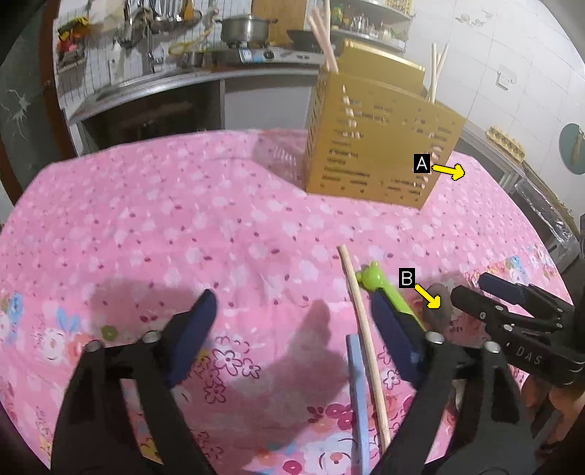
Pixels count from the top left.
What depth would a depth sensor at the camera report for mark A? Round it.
14 inches.

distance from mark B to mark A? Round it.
14 inches.

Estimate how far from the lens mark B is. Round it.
6 inches.

